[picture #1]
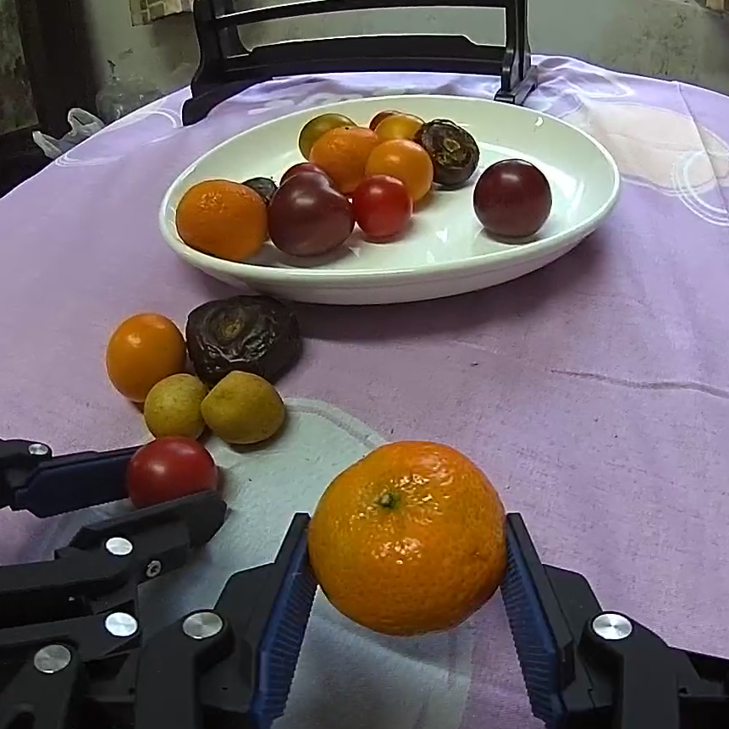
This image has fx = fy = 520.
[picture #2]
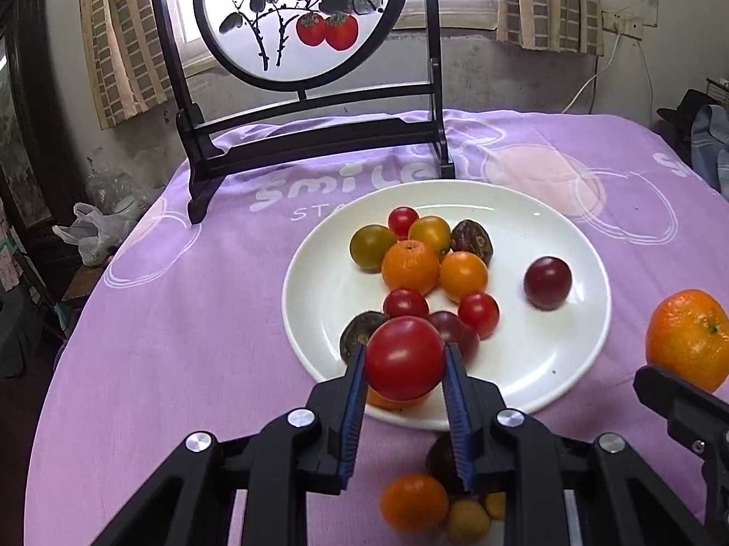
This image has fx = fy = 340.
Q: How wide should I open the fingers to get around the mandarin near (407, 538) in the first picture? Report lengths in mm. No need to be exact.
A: 41 mm
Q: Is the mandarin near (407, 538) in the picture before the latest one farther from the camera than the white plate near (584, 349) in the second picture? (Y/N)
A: N
